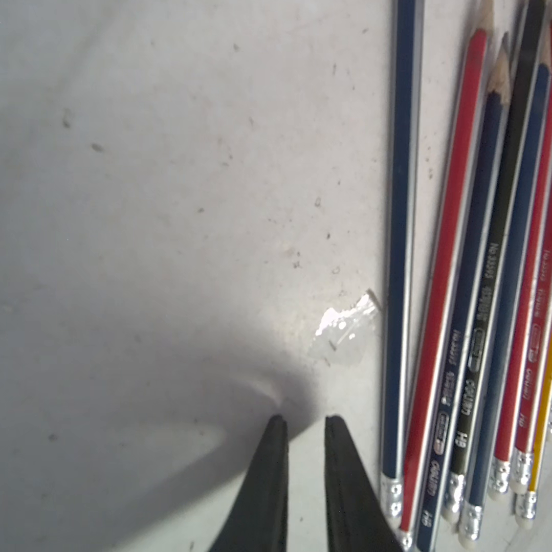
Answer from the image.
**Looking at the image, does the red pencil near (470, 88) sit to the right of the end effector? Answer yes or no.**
Yes

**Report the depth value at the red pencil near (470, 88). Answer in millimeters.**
102 mm

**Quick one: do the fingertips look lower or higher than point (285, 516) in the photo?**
Higher

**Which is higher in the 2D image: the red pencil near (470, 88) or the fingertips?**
The red pencil near (470, 88)

